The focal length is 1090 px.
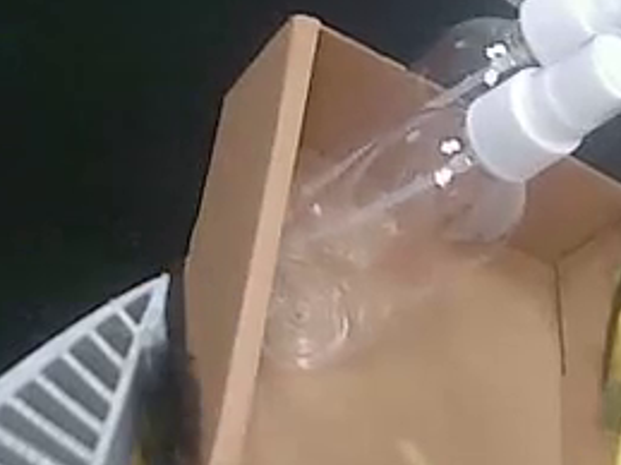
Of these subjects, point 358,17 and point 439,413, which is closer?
point 439,413

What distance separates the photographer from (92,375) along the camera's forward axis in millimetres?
114

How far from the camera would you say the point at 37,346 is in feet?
0.966

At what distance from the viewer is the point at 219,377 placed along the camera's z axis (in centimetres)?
26.3

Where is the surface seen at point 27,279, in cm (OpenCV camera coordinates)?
(-7.8, 1.3, 30.2)

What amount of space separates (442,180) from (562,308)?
15.5 centimetres

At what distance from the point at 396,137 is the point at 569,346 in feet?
0.475

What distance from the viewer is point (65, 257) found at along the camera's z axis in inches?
12.25

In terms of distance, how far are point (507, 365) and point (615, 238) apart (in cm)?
6.3

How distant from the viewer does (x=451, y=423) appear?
1.172ft

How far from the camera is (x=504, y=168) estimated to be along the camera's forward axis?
0.838 feet

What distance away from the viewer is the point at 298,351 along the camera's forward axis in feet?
1.106

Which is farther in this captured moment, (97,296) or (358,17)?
(358,17)

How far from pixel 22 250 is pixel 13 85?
56 millimetres

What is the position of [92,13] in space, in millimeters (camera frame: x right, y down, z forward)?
(-73, -73, 358)

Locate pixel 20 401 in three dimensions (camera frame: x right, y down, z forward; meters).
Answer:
(-0.028, 0.016, 0.107)

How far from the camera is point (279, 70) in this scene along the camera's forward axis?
0.323 meters

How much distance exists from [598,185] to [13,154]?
0.200m

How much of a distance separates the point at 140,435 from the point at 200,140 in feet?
0.807

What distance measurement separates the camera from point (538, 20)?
0.280m
